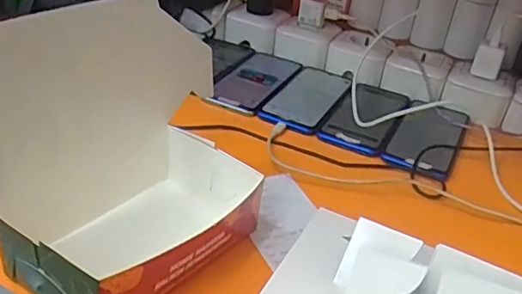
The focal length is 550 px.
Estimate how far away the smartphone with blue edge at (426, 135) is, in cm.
65.0
